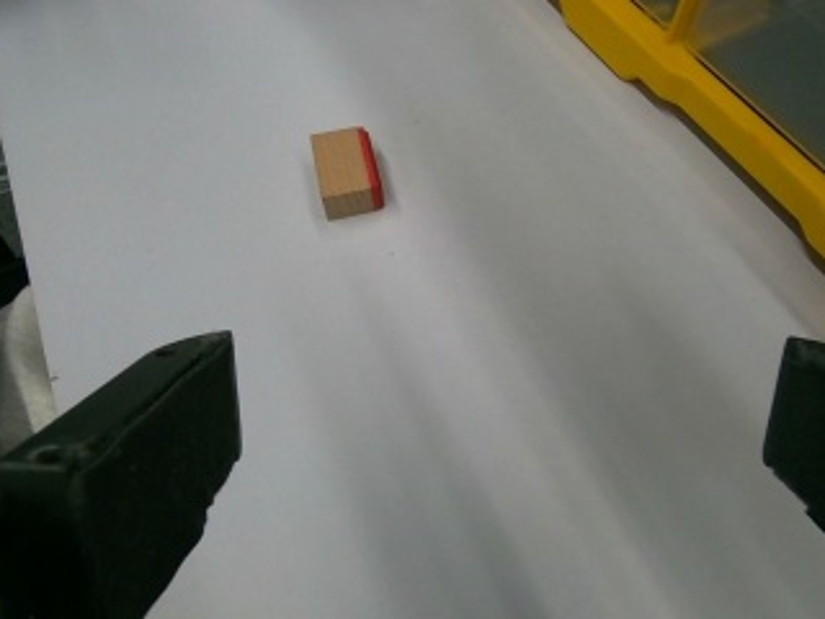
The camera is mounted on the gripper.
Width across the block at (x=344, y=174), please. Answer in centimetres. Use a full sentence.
The breadth of the block at (x=344, y=174) is about 2.4cm.

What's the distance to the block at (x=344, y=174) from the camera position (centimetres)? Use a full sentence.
Measured from the camera, the block at (x=344, y=174) is 22.8cm away.

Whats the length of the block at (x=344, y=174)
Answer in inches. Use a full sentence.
In real life, the block at (x=344, y=174) is about 1.5in long.

